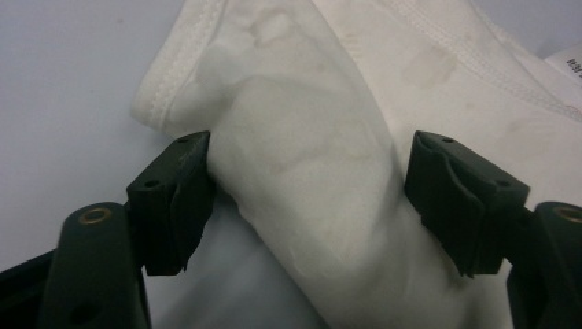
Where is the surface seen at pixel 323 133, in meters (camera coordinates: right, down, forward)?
(0.010, -0.009, 0.086)

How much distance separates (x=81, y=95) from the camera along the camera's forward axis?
11.1 centimetres

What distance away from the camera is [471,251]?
69mm

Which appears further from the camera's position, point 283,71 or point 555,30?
point 555,30

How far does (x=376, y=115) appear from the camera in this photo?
94mm

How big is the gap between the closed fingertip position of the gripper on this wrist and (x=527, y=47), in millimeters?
119

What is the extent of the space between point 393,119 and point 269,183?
47 mm

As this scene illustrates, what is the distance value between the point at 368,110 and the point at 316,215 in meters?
0.04

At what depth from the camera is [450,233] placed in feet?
0.25

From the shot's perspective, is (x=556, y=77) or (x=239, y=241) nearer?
(x=239, y=241)

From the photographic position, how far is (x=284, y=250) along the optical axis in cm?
8.1

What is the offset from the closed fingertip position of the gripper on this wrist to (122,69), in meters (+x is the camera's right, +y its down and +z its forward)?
(-0.076, -0.044, 0.004)

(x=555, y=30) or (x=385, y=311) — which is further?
(x=555, y=30)

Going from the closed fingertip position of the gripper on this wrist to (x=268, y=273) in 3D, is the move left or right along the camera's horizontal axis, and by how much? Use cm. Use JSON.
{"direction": "left", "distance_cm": 1.8}

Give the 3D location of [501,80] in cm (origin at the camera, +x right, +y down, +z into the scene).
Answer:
(7.0, -2.8, 9.7)

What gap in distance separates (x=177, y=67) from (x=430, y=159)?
79mm

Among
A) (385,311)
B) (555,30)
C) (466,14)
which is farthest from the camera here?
(555,30)

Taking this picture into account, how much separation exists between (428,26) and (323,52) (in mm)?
40

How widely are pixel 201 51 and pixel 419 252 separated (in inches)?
3.50

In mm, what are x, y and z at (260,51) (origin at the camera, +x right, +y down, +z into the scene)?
(-9, -35, 92)

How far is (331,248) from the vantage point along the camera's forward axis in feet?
0.26

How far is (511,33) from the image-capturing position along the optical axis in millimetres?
138

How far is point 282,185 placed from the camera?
0.08 metres

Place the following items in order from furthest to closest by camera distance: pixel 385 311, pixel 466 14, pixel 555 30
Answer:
pixel 555 30, pixel 466 14, pixel 385 311

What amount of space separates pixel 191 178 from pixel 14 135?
0.08 meters

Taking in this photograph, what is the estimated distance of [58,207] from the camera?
9.7 cm

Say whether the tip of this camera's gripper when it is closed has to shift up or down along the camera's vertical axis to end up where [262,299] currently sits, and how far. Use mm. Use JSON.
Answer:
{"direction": "down", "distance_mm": 36}
